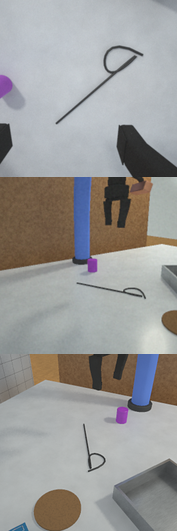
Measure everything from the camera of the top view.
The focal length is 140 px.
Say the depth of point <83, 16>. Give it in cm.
Roughly 24 centimetres
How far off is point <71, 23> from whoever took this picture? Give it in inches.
Roughly 9 inches
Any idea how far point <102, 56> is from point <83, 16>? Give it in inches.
Roughly 3 inches
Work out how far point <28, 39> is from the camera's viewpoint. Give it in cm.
Roughly 24 centimetres
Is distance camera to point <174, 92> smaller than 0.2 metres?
No
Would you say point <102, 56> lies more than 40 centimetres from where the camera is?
No
